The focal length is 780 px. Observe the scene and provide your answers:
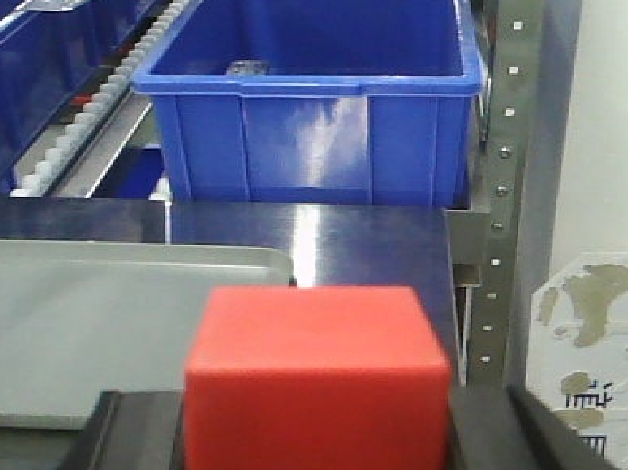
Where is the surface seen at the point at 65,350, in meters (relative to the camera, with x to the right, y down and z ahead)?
(-0.181, 0.084, 0.579)

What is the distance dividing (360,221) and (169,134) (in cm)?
21.4

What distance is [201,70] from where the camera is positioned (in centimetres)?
96.4

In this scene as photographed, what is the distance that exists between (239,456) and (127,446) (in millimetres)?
15

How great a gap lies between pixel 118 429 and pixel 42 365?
0.491m

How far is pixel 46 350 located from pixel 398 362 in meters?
0.527

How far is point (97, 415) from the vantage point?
0.360 ft

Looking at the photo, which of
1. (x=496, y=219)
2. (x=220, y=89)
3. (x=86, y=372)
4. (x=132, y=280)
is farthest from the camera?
(x=496, y=219)

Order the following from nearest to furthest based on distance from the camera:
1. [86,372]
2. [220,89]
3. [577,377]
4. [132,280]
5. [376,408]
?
1. [376,408]
2. [86,372]
3. [132,280]
4. [220,89]
5. [577,377]

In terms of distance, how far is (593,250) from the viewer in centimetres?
102.3

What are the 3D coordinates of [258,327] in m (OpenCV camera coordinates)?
(-0.008, 0.013, 0.109)

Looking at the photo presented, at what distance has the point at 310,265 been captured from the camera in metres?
0.695

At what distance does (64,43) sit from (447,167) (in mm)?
601

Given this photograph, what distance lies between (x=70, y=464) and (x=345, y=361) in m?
0.036

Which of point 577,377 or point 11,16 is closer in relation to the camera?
point 11,16

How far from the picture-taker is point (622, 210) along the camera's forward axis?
39.30 inches

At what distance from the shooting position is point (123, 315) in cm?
61.9

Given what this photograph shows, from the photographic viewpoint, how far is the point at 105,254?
69.7 cm

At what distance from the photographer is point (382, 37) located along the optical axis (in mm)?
1151

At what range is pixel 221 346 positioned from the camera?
3.95 inches

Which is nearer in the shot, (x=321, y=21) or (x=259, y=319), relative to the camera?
(x=259, y=319)

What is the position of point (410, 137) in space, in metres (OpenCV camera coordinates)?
(0.095, -0.096, 0.773)

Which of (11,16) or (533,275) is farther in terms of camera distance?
(533,275)
